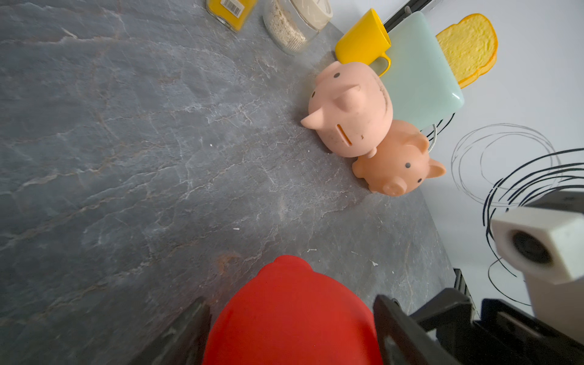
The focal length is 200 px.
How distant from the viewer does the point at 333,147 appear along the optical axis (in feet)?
0.93

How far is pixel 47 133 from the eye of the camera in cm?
11.3

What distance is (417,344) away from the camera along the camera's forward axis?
0.06 meters

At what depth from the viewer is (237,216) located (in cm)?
17.5

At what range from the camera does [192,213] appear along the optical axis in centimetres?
15.1

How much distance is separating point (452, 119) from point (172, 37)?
69.8 centimetres

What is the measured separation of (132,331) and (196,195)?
8.3cm

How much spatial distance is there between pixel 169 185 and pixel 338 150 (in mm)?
208

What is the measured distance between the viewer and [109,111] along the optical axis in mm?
136

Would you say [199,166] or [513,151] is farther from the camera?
[513,151]

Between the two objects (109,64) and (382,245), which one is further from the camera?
(382,245)

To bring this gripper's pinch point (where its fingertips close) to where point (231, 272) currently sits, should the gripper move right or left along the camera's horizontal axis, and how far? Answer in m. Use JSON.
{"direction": "left", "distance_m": 0.045}

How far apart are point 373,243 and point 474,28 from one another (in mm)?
450

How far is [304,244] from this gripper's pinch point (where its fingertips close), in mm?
123

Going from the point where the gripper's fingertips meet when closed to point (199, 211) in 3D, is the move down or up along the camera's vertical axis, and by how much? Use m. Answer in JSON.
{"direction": "up", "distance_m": 0.031}

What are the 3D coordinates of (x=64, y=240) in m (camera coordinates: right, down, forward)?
(-0.116, 0.027, 0.105)

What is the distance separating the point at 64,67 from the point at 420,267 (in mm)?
545

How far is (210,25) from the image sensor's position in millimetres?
227

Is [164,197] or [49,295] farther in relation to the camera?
[164,197]

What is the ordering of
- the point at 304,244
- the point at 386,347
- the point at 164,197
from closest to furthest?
the point at 386,347 → the point at 164,197 → the point at 304,244

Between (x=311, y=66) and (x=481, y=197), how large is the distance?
0.57 metres

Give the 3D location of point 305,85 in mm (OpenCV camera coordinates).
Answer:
(25, -150, 331)

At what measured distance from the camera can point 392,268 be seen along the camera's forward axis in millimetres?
333

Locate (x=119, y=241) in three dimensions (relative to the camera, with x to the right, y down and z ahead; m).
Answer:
(-0.099, 0.031, 0.119)

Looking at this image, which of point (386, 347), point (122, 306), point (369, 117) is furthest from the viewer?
point (369, 117)

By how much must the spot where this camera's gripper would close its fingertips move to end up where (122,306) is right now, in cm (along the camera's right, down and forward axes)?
(-9.1, 1.2, 1.6)

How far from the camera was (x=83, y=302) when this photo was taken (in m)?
0.10
